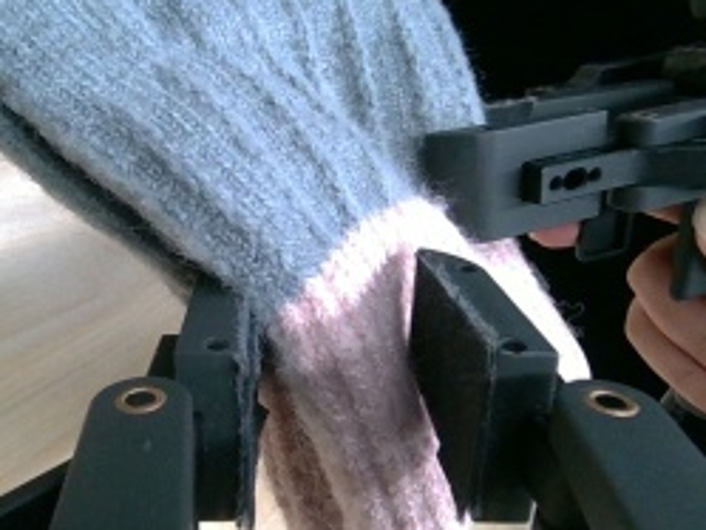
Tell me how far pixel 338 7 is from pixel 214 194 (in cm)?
7.8

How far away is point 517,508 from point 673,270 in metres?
0.110

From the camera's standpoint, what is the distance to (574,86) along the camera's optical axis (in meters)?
0.190

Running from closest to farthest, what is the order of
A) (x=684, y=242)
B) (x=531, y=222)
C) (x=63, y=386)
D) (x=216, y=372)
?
1. (x=216, y=372)
2. (x=531, y=222)
3. (x=684, y=242)
4. (x=63, y=386)

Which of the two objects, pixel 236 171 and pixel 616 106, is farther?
pixel 616 106

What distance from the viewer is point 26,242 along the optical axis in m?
0.204

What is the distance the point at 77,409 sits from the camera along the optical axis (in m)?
0.194

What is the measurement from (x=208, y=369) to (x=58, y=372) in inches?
6.16

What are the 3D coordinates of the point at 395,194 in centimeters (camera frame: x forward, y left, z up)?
(12.5, -0.8, 1.4)

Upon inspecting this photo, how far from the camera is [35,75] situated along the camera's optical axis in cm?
7.0

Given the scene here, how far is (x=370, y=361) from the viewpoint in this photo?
0.094 m

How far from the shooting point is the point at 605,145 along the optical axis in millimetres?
141

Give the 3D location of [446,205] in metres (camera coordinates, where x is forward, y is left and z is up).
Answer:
(0.136, -0.020, 0.013)

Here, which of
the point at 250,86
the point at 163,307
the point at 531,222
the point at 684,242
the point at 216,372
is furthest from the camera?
the point at 163,307

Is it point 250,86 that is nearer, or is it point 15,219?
point 250,86

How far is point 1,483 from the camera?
168 mm

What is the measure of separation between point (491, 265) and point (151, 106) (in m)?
0.086

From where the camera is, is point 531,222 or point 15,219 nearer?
point 531,222

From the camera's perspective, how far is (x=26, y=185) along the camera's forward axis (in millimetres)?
213

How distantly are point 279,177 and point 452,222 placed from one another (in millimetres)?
65

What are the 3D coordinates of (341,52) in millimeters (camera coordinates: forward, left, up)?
(134, 3, 46)

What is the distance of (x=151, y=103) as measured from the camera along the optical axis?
7.5 centimetres

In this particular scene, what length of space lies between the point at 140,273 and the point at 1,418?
0.250ft
